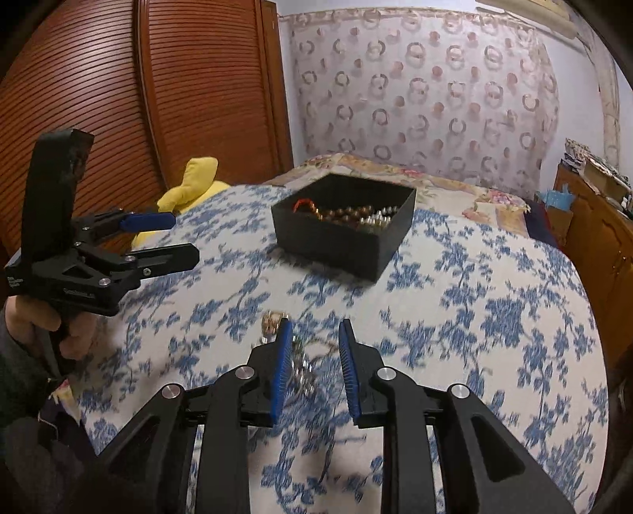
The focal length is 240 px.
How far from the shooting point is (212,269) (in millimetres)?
280

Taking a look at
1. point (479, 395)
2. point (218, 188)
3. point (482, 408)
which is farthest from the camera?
point (218, 188)

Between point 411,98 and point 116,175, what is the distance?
1999mm

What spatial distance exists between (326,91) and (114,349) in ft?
7.530

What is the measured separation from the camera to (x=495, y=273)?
226 millimetres

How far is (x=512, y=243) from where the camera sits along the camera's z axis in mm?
263

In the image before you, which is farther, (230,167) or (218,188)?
(230,167)

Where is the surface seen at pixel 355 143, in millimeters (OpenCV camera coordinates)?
(360, -1100, 1967)

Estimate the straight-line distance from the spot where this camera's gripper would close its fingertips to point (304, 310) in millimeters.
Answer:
89

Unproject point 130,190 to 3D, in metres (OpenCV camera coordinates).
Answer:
(-0.686, -0.284, 0.683)

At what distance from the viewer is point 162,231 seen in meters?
0.382

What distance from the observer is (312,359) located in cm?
17.9

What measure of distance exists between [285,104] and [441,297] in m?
2.308

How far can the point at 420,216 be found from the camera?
1.084ft

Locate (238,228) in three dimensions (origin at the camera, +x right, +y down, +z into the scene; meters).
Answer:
(-0.115, -0.057, 0.351)

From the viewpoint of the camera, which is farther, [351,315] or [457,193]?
[457,193]

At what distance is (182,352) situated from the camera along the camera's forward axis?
0.189 meters

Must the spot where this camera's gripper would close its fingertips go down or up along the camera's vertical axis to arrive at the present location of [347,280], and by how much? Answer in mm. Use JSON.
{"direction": "up", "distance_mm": 23}

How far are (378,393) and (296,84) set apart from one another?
2.476m

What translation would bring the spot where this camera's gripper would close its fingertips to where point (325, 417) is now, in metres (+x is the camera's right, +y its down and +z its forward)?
(0.006, 0.065, 0.012)

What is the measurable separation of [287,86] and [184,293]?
2.328 metres

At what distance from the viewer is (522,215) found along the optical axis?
0.837 metres

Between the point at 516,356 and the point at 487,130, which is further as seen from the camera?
the point at 487,130

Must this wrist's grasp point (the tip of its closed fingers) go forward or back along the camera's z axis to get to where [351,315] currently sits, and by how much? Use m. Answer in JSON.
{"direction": "forward", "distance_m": 0.080}

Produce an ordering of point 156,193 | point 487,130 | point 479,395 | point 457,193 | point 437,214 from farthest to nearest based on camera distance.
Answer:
point 487,130 > point 457,193 > point 156,193 > point 437,214 > point 479,395

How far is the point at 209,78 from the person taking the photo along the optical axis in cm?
75.1

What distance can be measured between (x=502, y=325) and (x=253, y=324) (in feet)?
0.762
